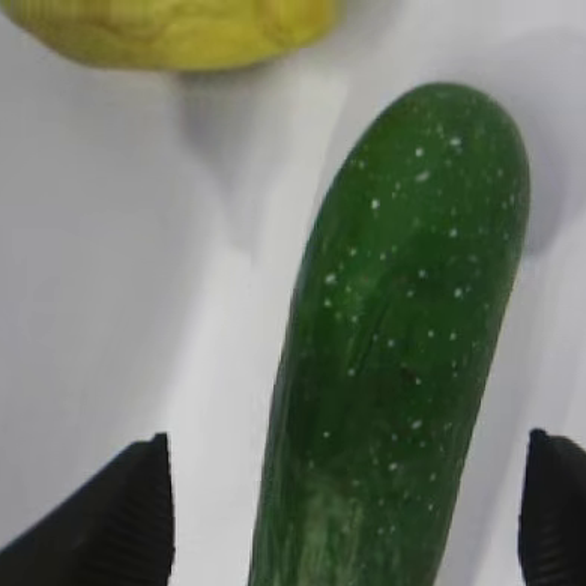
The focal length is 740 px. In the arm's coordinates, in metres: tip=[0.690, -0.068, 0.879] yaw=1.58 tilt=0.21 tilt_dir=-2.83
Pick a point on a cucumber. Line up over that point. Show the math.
Cucumber: pixel (392, 407)
Going straight down, the gripper lands at: (349, 434)
Gap right in the image ≈ 0.009 m
Gap up in the image ≈ 0.005 m
Image right, in the arm's axes = (cos(yaw), sin(yaw)) = (cos(1.58), sin(1.58)) = (-0.009, 1.000)
Image up, in the arm's axes = (-sin(yaw), cos(yaw)) = (-1.000, -0.009)
Move = gap right × image right + gap up × image up = 0.009 × (-0.009, 1.000) + 0.005 × (-1.000, -0.009) = (-0.005, 0.009) m
New position = tip + move = (0.690, -0.068) + (-0.005, 0.009) = (0.685, -0.059) m
Length of the move = √((-0.005)² + 0.009²) = 0.010 m
Already lined up (within 0.02 m)? 0.010 < 0.02, so yes
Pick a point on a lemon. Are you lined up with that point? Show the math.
Lemon: pixel (169, 30)
Going straight down, the gripper lands at: (349, 434)
Gap right in the image ≈ -0.031 m
Gap up in the image ≈ 0.074 m
Image right, in the arm's axes = (cos(yaw), sin(yaw)) = (cos(1.58), sin(1.58)) = (-0.009, 1.000)
Image up, in the arm's axes = (-sin(yaw), cos(yaw)) = (-1.000, -0.009)
Move = gap right × image right + gap up × image up = -0.031 × (-0.009, 1.000) + 0.074 × (-1.000, -0.009) = (-0.074, -0.032) m
New position = tip + move = (0.690, -0.068) + (-0.074, -0.032) = (0.616, -0.100) m
Length of the move = √((-0.074)² + (-0.032)²) = 0.081 m
Lined up (within 0.02 m)? 0.081 ≥ 0.02, so no
